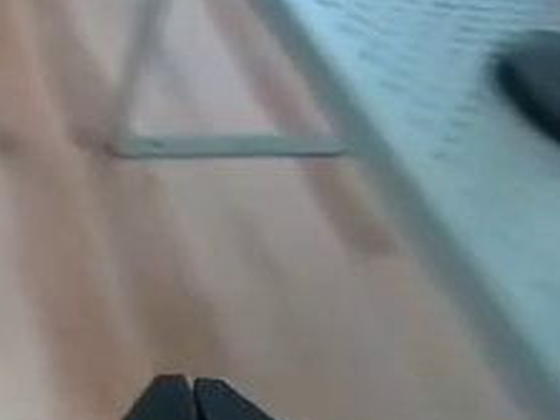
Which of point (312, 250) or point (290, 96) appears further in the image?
point (290, 96)

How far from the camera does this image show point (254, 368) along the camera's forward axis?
36.5 cm

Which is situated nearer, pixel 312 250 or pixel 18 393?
pixel 18 393

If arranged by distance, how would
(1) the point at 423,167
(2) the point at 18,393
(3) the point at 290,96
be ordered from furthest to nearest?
(3) the point at 290,96 > (2) the point at 18,393 > (1) the point at 423,167

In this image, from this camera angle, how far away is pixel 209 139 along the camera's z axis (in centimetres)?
47.7

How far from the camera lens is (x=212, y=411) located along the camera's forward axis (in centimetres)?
9.0

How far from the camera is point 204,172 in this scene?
0.455 m

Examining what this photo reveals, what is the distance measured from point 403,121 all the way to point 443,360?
0.643 ft

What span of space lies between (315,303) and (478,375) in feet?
0.279

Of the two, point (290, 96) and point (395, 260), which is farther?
point (290, 96)

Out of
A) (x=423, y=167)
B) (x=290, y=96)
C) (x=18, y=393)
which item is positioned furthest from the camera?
(x=290, y=96)

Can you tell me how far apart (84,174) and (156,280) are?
7.6cm

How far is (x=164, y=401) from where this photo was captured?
0.305ft

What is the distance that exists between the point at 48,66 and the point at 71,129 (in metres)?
0.058

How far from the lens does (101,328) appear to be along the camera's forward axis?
1.143ft

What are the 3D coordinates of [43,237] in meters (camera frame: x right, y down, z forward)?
(-0.111, 0.013, 0.375)

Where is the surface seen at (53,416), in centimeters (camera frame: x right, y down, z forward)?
(-8.8, 8.1, 30.6)

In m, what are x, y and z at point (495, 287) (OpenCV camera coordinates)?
(0.050, 0.019, 0.206)

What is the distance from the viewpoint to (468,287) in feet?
0.672

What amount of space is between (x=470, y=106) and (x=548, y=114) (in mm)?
22

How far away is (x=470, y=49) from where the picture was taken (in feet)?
0.999

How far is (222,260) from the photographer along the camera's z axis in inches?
16.06

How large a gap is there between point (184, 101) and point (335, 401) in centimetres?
21.4
